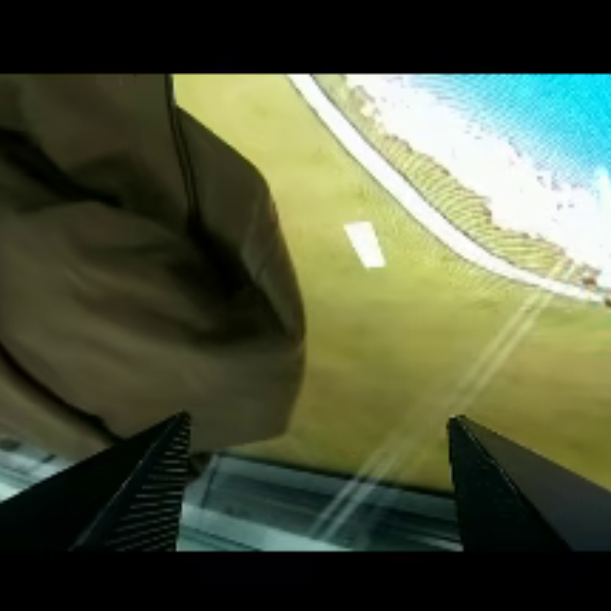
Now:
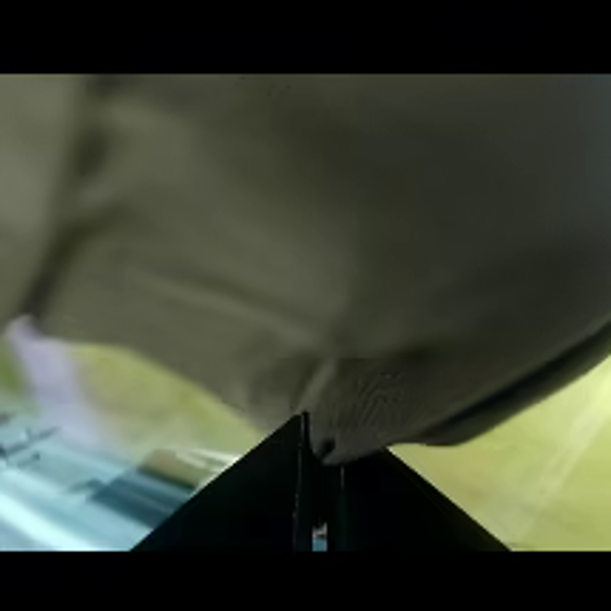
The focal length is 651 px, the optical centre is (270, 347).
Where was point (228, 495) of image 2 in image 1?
on the gripper
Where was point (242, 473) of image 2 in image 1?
on the gripper
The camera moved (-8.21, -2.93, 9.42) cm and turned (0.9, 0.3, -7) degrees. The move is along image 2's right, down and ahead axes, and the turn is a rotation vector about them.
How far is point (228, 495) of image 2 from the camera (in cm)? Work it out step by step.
Match in image 1: it moves with the camera, so can't triangulate
Estimated depth ≈ 12.0 cm
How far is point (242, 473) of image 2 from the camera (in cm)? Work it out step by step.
Match in image 1: it moves with the camera, so can't triangulate
Estimated depth ≈ 13.0 cm
